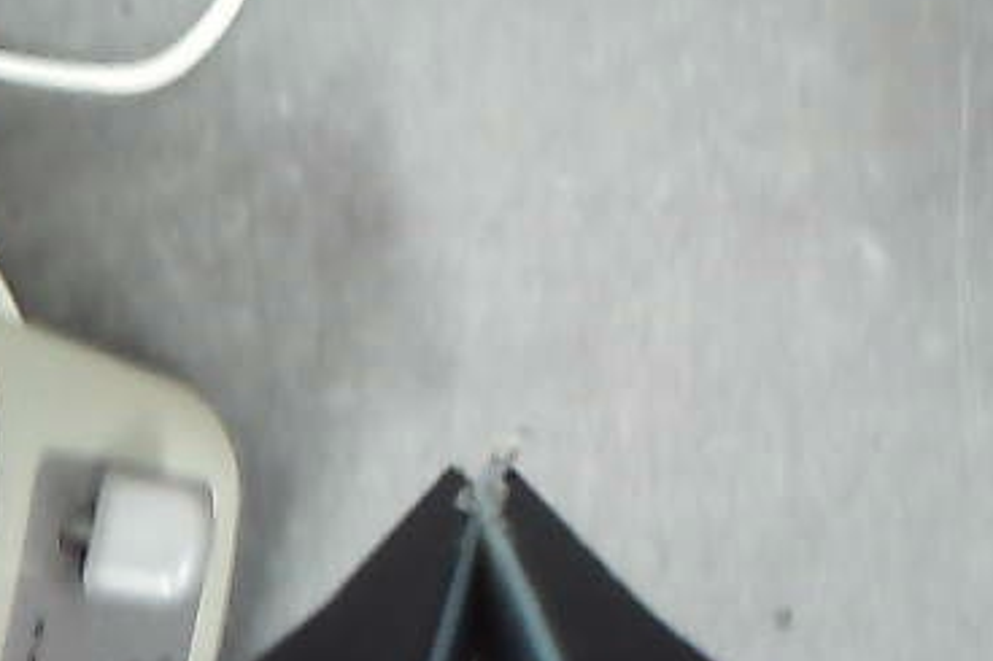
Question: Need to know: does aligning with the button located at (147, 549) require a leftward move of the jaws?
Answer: yes

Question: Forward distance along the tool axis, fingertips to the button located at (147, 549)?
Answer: 0.131 meters

